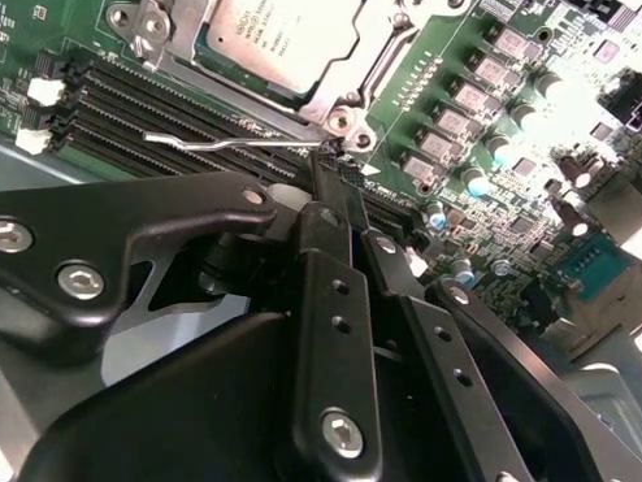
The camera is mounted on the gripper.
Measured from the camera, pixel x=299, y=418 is 65 millimeters away.
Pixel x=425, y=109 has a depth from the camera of 184 millimeters.
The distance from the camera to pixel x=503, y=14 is 165 millimeters.
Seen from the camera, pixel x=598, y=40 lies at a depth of 170 millimeters.
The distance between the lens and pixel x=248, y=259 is 110 millimeters.
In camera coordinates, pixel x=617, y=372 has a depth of 196 millimeters.
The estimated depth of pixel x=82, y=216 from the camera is 81 millimeters.
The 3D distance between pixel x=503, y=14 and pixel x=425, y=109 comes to 39 millimeters.
